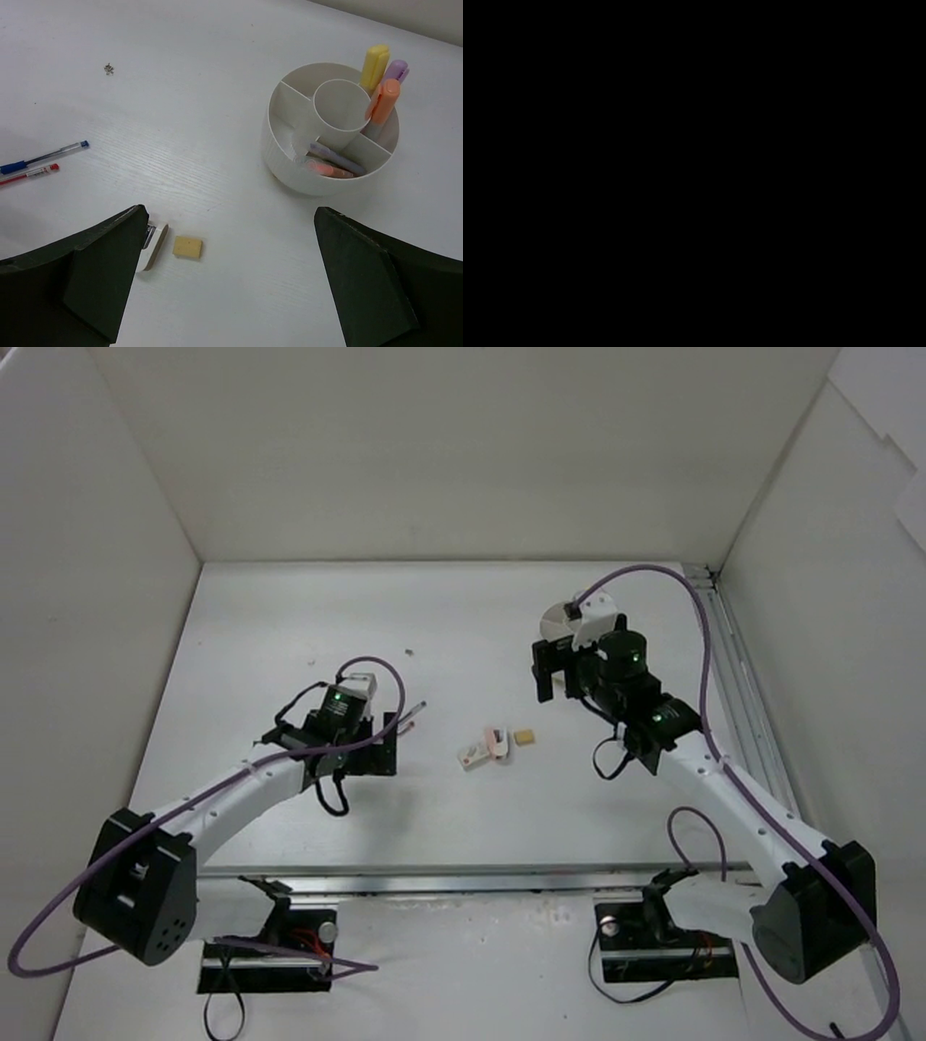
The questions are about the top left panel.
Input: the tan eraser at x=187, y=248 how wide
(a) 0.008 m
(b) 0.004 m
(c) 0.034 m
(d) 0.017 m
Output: c
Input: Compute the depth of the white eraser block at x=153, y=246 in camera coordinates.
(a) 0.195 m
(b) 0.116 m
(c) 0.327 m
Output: c
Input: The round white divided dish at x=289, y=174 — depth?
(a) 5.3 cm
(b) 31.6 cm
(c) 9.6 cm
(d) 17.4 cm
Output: b
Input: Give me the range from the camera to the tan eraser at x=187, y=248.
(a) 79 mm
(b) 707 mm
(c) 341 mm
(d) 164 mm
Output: c
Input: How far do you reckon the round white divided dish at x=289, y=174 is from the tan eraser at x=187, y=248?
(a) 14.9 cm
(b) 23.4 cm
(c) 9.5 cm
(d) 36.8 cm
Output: a
